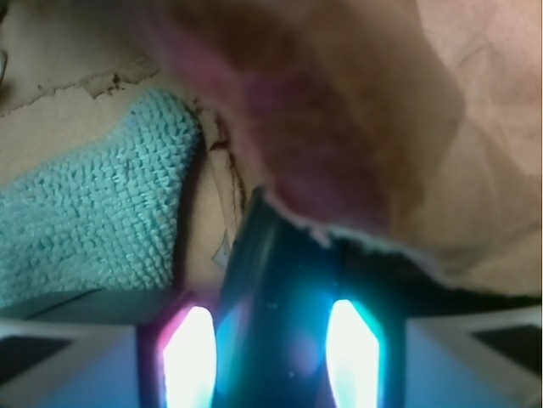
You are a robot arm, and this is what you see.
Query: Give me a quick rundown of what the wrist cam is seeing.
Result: A dark, glossy object sits between the gripper's fingers, with bright cyan and magenta glare around the tips. Crumpled brown paper hangs over the top right, and a teal woven cloth lies on the left. Behind them is a tan, cardboard-like surface with torn edges.
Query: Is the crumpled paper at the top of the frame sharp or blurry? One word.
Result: Blurry
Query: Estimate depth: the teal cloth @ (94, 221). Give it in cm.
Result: 7.0cm.
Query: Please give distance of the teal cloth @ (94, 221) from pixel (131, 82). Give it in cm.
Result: 4.0cm.
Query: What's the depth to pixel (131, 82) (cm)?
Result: 7.7cm.
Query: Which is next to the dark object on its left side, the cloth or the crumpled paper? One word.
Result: Cloth
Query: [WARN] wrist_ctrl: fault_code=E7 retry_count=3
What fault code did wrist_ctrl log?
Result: The wrist_ctrl fault code is E7.
